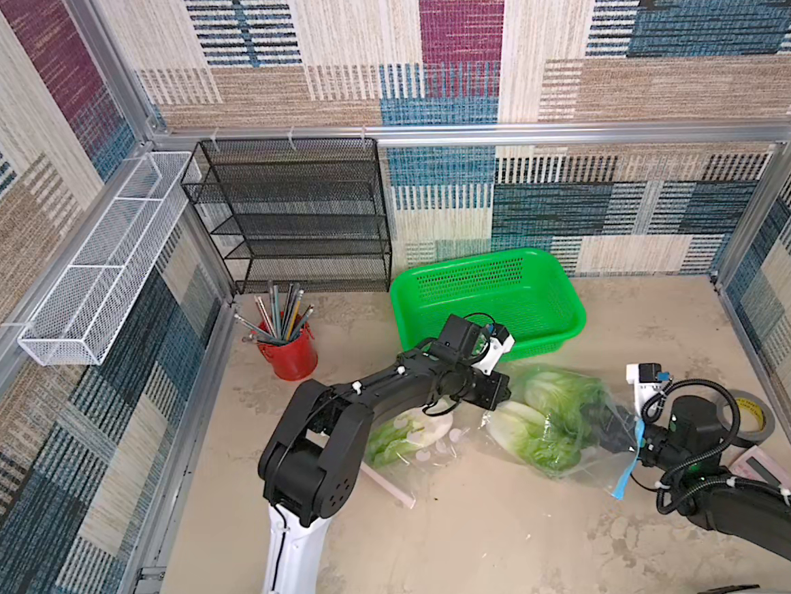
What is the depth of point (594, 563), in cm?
83.4
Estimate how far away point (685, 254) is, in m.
1.220
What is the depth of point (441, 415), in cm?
87.5
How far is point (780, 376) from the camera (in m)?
1.064
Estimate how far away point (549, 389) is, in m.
0.925
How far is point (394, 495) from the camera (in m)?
0.835
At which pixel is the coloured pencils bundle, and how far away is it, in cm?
(290, 322), 102.4 cm
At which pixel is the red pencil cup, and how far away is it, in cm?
(295, 360), 106.0 cm
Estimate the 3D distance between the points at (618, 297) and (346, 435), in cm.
84.0
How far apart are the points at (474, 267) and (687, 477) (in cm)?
61.9
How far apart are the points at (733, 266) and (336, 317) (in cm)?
92.9
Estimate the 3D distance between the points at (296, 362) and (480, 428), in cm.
41.1
